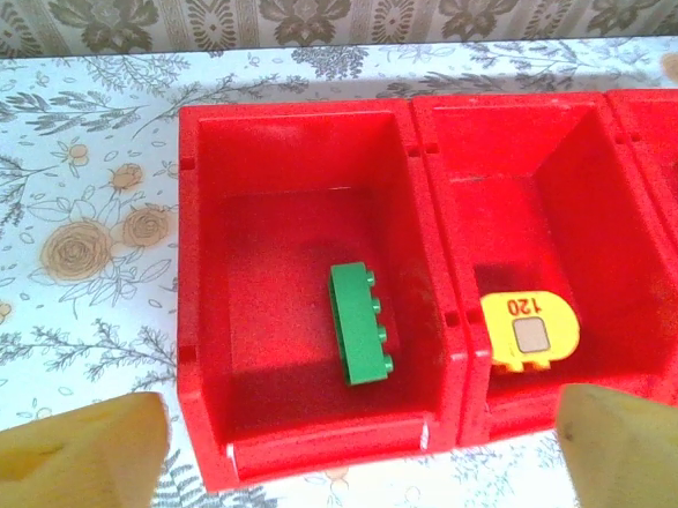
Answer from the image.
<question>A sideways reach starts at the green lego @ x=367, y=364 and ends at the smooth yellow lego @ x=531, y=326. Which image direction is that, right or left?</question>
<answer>right</answer>
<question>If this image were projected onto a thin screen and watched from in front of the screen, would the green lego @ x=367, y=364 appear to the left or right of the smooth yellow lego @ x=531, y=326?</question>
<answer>left</answer>
